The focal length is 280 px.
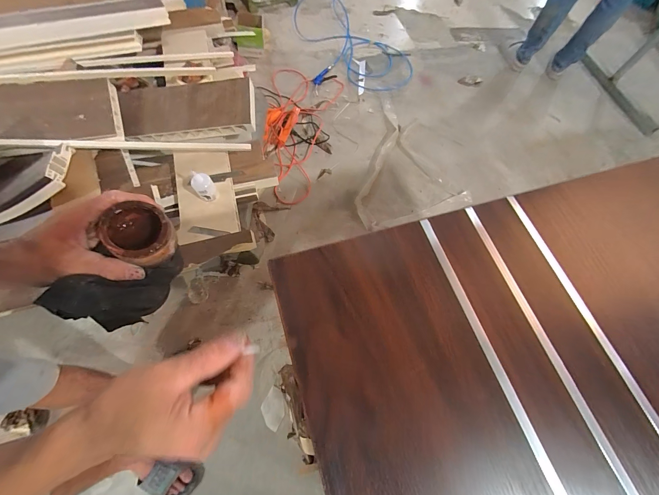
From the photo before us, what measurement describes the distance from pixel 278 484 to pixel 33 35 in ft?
4.959

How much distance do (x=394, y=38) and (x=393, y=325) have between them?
2237mm

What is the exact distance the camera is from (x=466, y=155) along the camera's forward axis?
1.529 metres

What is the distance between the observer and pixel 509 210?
283 mm

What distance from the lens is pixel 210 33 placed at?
43.22 inches

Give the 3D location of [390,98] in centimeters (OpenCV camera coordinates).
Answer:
(33.6, -81.7, 156.1)

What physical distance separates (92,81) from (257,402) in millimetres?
1021

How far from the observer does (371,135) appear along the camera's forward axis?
144.8cm

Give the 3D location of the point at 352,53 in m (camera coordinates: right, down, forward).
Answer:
(0.141, -1.164, 1.716)

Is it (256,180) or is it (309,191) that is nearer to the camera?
(256,180)

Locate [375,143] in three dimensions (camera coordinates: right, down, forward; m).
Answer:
(0.231, -0.523, 1.427)

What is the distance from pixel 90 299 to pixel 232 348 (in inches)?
6.09

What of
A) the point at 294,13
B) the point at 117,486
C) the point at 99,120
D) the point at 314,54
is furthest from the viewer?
the point at 294,13

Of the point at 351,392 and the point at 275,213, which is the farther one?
the point at 275,213

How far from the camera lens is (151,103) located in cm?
81.3

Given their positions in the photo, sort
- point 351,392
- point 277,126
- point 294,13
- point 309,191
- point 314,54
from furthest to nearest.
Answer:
point 294,13
point 314,54
point 277,126
point 309,191
point 351,392

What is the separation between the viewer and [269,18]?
71.49 inches

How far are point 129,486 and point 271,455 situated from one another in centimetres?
42.2

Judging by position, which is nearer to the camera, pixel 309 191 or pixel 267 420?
pixel 267 420

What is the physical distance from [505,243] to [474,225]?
44mm

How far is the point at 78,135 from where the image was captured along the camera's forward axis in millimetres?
694

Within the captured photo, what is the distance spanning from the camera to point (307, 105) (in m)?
1.519

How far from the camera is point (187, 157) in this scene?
0.817m
